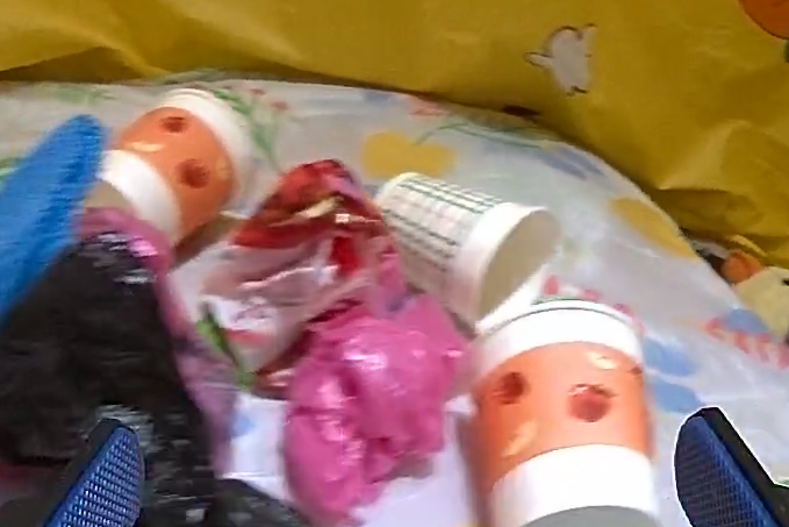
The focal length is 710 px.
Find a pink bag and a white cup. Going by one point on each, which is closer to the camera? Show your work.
Pink bag: at (377, 403), depth: about 22.4 cm
White cup: at (478, 226), depth: about 32.0 cm
Depths: 22.4 < 32.0
Closer: pink bag
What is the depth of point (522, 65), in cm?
51.4
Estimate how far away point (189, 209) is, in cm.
31.6
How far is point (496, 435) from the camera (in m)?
0.229
